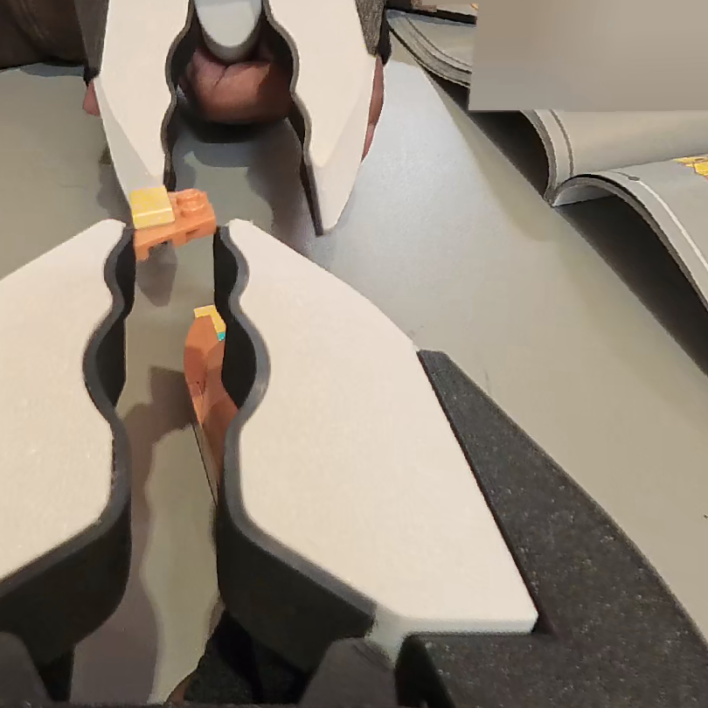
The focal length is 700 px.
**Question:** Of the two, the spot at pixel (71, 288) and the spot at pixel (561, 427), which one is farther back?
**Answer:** I think the spot at pixel (561, 427).

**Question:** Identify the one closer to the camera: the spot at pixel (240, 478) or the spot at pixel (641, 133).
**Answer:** It's the spot at pixel (240, 478).

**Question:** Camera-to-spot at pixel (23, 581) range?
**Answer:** About 6.3cm from the camera.

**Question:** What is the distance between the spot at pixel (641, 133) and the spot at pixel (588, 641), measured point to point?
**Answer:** I get 26.3cm.

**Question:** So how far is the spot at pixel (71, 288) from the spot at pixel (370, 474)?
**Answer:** Roughly 5.1cm in a straight line.

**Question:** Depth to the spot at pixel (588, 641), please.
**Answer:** That's 7.3cm.

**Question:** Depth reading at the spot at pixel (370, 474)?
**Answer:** About 8.3cm.

